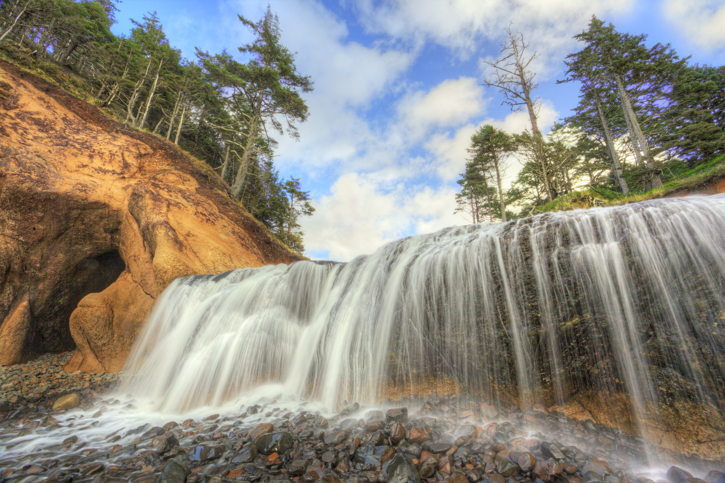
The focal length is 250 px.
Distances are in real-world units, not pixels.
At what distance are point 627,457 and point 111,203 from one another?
15.3m

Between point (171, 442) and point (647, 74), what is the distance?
94.1ft

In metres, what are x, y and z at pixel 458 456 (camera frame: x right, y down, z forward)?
(0.91, 2.04, 2.35)

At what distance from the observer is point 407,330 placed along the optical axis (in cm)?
445

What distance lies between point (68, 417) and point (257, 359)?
2957 millimetres

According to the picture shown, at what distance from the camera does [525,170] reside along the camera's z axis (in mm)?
27281

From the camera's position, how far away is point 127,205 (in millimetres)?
10305

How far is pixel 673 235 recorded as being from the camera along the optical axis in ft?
10.0

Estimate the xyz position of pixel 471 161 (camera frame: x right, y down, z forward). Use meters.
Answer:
(10.51, -7.66, 23.84)

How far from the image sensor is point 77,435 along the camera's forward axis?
11.2 ft

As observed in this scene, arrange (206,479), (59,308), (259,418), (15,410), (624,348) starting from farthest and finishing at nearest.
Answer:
1. (59,308)
2. (15,410)
3. (259,418)
4. (624,348)
5. (206,479)

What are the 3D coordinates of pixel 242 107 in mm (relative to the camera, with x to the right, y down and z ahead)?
(-9252, -10357, 19125)

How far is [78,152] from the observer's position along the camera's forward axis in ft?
34.2

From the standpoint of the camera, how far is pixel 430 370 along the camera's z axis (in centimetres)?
409

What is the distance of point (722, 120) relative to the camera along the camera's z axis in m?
15.7

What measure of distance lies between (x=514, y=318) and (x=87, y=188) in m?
14.5

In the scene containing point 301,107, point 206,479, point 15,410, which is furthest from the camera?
point 301,107

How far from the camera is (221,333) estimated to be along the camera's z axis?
5973mm

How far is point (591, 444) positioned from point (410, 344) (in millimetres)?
2370

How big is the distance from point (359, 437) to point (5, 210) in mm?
13248

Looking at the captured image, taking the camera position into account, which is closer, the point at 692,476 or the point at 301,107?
the point at 692,476

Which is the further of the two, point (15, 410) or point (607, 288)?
point (15, 410)

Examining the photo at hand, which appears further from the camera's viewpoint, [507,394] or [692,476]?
[507,394]
